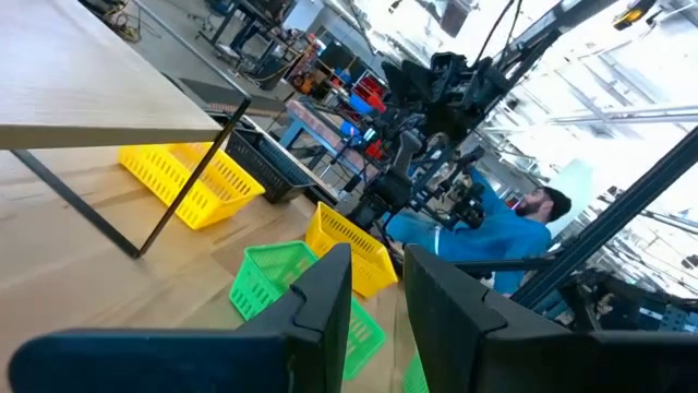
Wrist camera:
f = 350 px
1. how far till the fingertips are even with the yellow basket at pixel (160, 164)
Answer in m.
0.286m
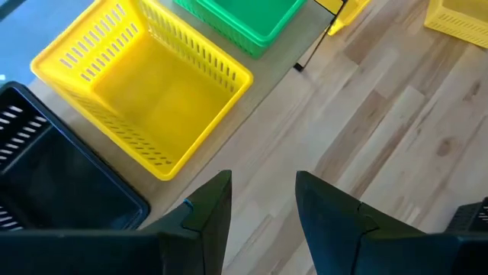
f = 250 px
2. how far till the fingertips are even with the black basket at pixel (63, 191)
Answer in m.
0.107m
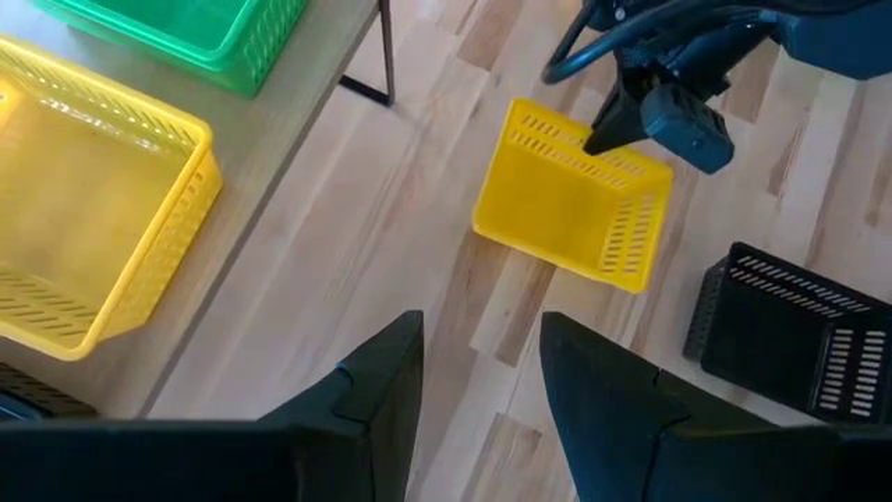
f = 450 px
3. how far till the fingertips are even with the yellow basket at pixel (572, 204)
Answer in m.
0.314m
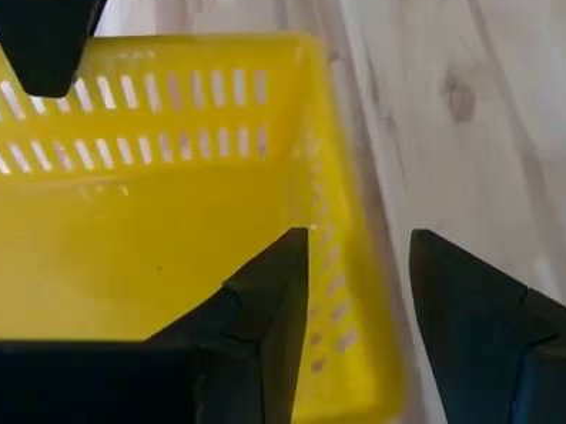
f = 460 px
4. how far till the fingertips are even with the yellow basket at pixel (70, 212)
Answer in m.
0.084m
